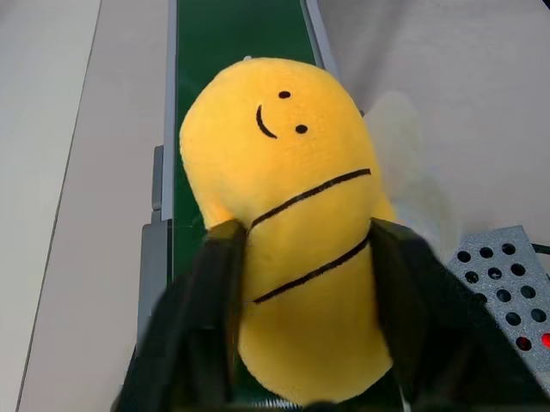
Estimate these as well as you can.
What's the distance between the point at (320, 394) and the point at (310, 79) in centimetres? 8.9 centimetres
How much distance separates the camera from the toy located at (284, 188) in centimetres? 8.6 centimetres
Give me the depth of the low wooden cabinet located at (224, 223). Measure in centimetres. no low wooden cabinet in this image
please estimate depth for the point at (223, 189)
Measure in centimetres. 9.5 centimetres
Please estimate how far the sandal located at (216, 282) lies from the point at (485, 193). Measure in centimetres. not in the image
